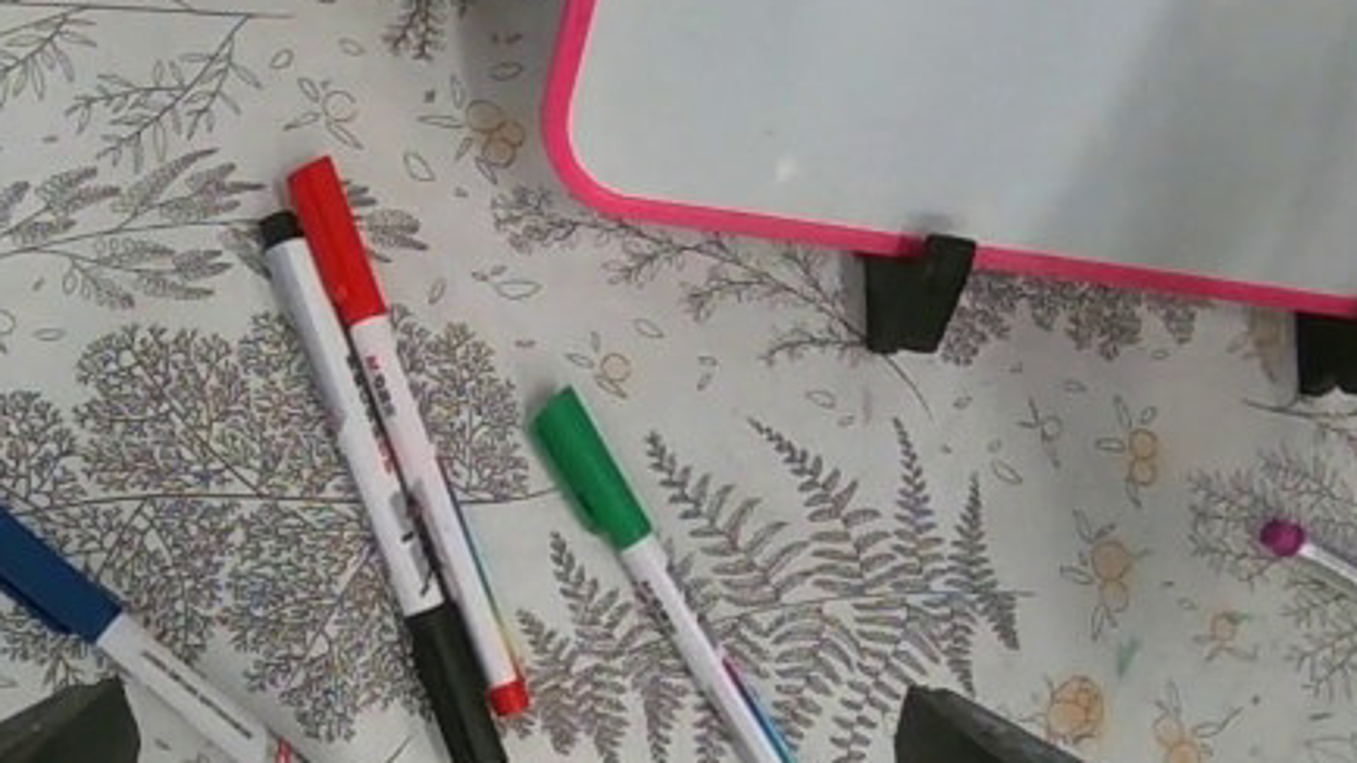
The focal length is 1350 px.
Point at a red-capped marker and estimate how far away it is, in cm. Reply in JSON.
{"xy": [314, 186], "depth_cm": 31.7}
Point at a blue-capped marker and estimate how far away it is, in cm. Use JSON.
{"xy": [1, 548], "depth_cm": 29.1}
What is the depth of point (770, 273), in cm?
36.1
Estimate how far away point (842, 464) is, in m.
0.361
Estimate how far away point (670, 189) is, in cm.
32.4
